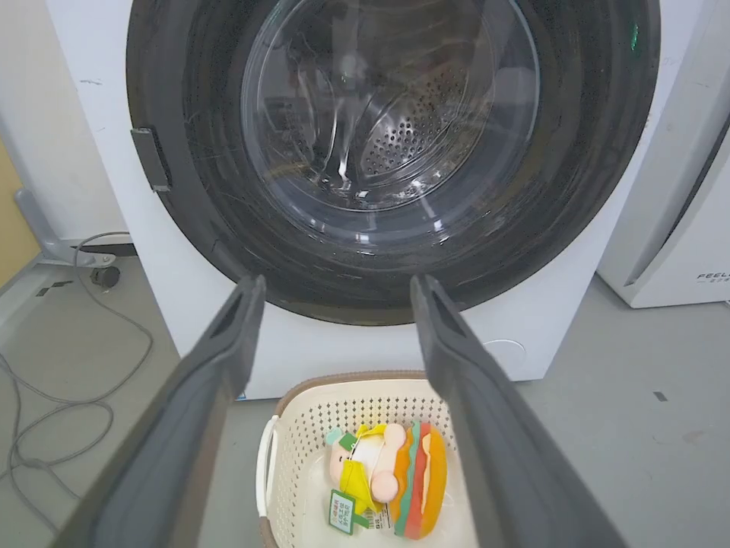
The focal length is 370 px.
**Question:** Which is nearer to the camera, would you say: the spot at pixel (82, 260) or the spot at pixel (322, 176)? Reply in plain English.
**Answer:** Of the spot at pixel (82, 260) and the spot at pixel (322, 176), the camera is closer to the spot at pixel (322, 176).

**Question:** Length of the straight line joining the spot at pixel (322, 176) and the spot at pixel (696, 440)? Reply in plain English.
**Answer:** Between the spot at pixel (322, 176) and the spot at pixel (696, 440), the distance is 736 millimeters.

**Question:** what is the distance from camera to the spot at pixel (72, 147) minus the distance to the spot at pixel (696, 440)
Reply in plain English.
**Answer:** The additional distance from the camera to the spot at pixel (72, 147), beyond the spot at pixel (696, 440), is 225 millimeters.

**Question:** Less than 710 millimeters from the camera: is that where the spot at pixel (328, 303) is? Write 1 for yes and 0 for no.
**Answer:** 1

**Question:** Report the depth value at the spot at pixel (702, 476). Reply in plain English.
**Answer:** The depth of the spot at pixel (702, 476) is 572 millimeters.

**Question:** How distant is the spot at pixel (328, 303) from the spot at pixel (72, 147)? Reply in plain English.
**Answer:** The distance of the spot at pixel (72, 147) from the spot at pixel (328, 303) is about 838 millimeters.

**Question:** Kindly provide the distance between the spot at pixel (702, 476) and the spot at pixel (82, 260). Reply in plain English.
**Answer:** The straight-line distance between the spot at pixel (702, 476) and the spot at pixel (82, 260) is 1375 millimeters.

